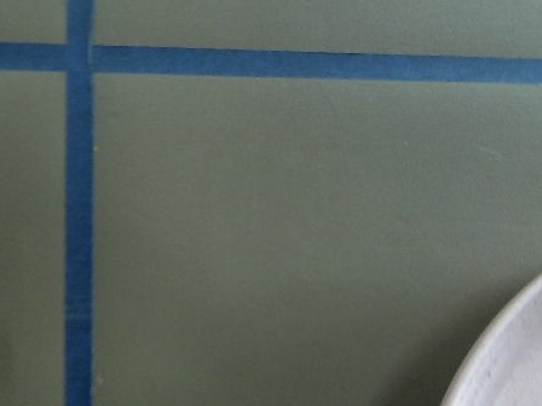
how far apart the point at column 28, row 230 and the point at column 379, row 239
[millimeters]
roughly 128 mm

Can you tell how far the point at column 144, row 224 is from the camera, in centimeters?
It's about 20.7 cm away.

